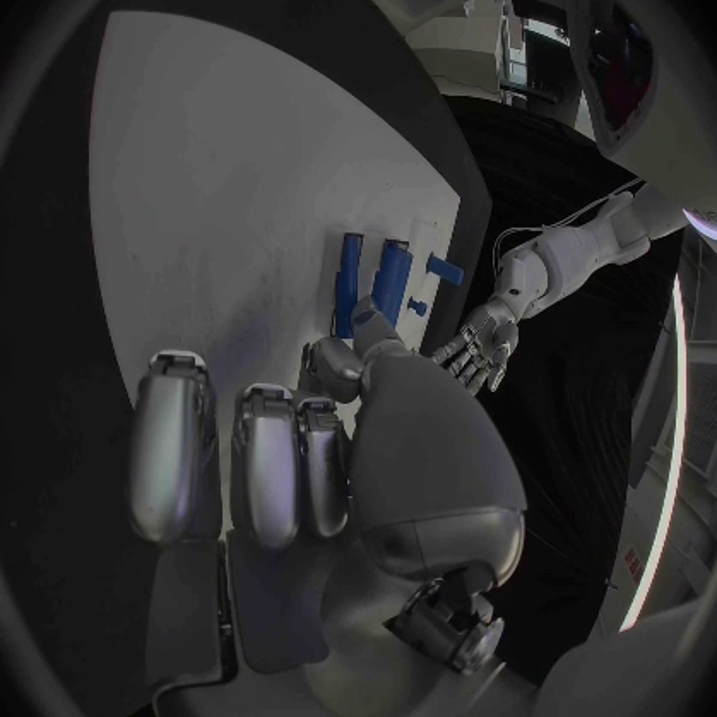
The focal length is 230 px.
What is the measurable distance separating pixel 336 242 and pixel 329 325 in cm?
4.7

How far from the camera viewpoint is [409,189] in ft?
0.606

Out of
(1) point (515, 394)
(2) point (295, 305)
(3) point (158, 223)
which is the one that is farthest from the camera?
(1) point (515, 394)

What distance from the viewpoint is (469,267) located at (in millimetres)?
554

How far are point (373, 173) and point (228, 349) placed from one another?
5.12 inches

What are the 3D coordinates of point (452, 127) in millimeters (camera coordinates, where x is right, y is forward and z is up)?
(117, 216, 224)

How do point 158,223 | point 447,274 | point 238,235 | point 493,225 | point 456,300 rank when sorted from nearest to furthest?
point 158,223 → point 238,235 → point 447,274 → point 456,300 → point 493,225

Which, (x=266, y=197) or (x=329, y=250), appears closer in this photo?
(x=266, y=197)

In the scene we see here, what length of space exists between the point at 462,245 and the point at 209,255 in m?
0.451

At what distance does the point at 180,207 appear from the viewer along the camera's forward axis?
61mm

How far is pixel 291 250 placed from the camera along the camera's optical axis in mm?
113

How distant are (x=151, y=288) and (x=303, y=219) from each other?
0.077 m

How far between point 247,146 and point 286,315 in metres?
0.074

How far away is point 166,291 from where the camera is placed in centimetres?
6.8

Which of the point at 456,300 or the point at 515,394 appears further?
the point at 515,394

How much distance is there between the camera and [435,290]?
0.342m

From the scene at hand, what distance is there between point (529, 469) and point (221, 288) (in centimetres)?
111.8

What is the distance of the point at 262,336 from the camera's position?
11.7 cm

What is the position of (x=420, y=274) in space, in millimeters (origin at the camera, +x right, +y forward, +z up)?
(72, 260, 79)

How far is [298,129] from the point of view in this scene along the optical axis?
0.286 feet

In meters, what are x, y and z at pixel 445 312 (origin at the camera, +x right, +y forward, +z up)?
(0.185, 0.468, 0.079)

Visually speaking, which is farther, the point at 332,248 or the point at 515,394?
the point at 515,394

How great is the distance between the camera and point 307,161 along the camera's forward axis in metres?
0.098
